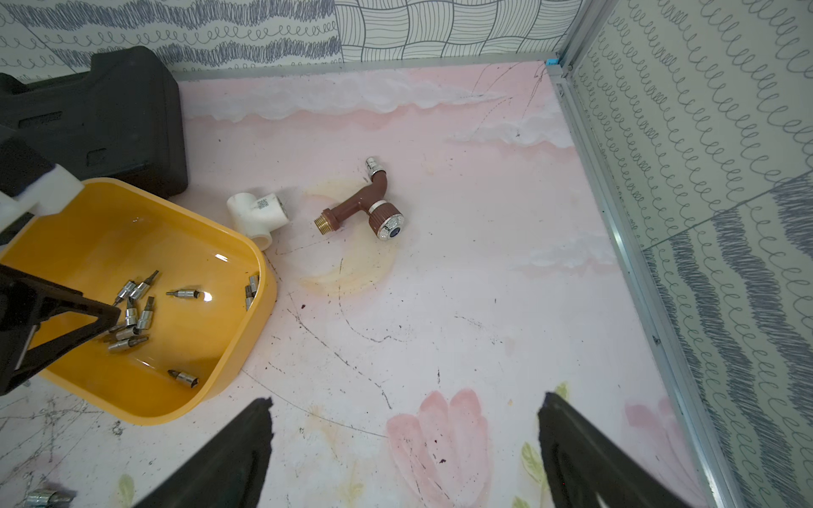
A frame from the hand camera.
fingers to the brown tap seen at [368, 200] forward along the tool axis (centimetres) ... 27.2
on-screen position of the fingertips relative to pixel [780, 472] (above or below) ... above
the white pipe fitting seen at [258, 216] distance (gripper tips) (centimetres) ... 29.3
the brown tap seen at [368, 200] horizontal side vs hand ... left
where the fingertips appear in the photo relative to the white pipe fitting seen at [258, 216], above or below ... below
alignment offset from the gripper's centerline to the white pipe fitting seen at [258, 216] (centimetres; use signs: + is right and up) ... (-16.6, -2.6)
